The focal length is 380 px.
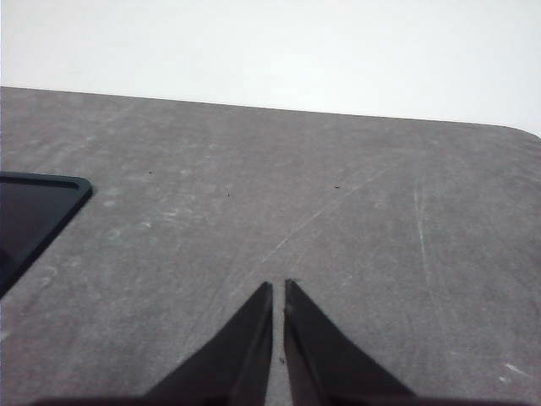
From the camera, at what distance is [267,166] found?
503mm

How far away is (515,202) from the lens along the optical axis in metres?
0.464

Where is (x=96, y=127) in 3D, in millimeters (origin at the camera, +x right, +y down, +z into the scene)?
(-270, -111, 574)

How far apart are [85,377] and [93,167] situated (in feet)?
0.973

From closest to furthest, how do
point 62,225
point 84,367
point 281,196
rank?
point 84,367
point 62,225
point 281,196

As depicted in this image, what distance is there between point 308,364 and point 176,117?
60.8cm

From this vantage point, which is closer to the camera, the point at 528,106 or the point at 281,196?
the point at 281,196

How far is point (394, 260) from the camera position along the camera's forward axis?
350 millimetres

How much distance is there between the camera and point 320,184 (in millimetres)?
469

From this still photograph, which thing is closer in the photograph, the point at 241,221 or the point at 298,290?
the point at 298,290

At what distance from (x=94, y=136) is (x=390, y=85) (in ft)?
1.620

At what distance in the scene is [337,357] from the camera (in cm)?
7.9

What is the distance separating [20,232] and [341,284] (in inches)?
11.20

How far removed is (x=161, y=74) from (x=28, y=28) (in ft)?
0.766

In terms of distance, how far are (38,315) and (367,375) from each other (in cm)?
27.3

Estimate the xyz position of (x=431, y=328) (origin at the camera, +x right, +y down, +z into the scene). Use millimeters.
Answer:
(114, 94, 285)

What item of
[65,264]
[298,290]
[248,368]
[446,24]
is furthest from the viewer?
[446,24]

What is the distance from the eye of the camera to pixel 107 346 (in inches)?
9.91

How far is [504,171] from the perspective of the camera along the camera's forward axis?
541 mm

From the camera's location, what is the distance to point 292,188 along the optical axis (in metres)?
0.455

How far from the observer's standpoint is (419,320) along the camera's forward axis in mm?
291

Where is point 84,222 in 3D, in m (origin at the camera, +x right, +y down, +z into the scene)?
(-0.184, 0.020, 0.365)

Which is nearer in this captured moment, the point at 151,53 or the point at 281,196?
the point at 281,196
